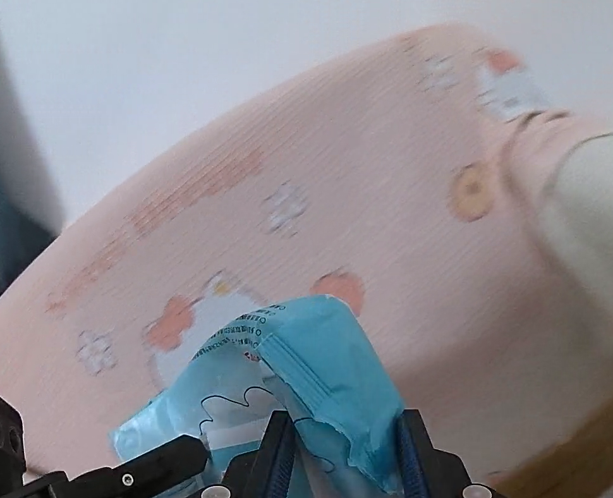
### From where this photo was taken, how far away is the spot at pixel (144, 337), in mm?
about 432 mm

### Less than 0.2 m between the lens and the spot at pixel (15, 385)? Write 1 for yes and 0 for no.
0

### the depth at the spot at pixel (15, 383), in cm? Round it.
about 43 cm

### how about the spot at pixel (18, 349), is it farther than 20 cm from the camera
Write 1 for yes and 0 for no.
1

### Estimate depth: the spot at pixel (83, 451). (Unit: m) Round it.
about 0.44 m

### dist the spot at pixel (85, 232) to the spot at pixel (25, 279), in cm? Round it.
about 12 cm

